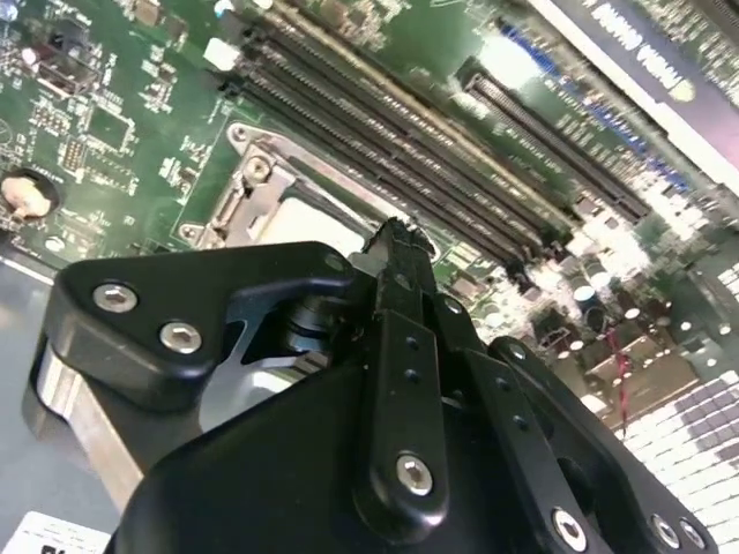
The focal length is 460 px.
the surface at 490,74 ↔ the surface at 651,308 distance: 133mm
the surface at 651,308 depth from viewpoint: 210mm
the surface at 219,209 → the surface at 284,103 length: 55mm
farther from lens, the surface at 695,296 or the surface at 284,103: The surface at 695,296
